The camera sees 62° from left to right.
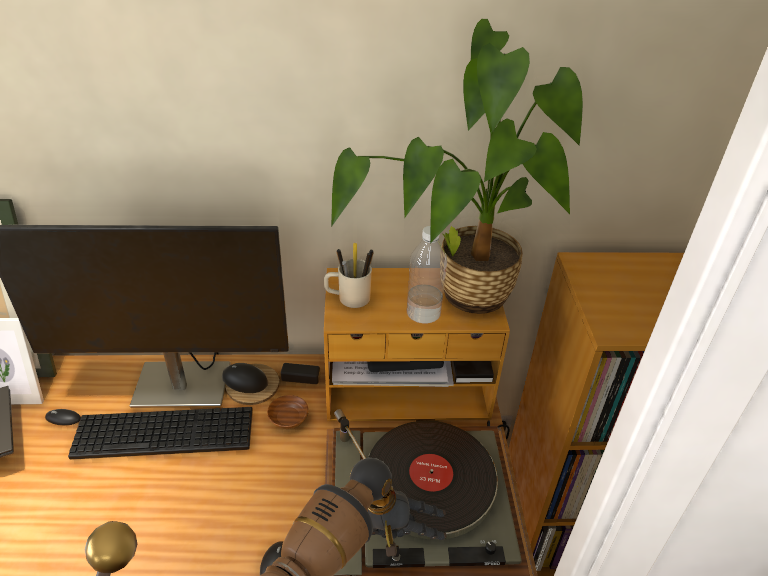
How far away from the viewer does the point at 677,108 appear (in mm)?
1512

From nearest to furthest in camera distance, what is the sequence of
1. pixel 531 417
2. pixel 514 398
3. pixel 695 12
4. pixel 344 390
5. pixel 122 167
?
pixel 695 12 → pixel 122 167 → pixel 344 390 → pixel 531 417 → pixel 514 398

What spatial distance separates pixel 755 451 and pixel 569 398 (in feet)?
3.20

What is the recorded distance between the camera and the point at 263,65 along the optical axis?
4.625 ft

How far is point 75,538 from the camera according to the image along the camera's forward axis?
145.5 cm

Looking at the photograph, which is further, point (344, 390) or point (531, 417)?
point (531, 417)

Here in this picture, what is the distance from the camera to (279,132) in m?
1.51

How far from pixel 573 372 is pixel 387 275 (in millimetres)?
534

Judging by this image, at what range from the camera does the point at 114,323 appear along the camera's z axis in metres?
1.56

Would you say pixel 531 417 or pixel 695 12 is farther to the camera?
pixel 531 417

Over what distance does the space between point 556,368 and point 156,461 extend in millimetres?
1072

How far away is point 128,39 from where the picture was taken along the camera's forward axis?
1.36 m

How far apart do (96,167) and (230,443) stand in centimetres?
76.1

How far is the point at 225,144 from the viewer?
1.52 m

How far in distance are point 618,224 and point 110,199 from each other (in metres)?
1.32

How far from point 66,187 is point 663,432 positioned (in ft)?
4.85

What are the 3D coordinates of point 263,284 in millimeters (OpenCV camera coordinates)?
(-283, -8, 1500)

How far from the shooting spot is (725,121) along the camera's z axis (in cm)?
153.8

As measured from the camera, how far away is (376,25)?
4.479 feet

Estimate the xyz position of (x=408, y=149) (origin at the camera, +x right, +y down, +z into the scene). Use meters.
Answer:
(0.049, -0.276, 1.274)

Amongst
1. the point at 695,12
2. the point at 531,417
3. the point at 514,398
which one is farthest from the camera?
the point at 514,398

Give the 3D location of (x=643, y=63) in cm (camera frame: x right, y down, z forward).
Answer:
(58.4, -50.5, 144.0)

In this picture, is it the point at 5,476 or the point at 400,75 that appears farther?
the point at 5,476
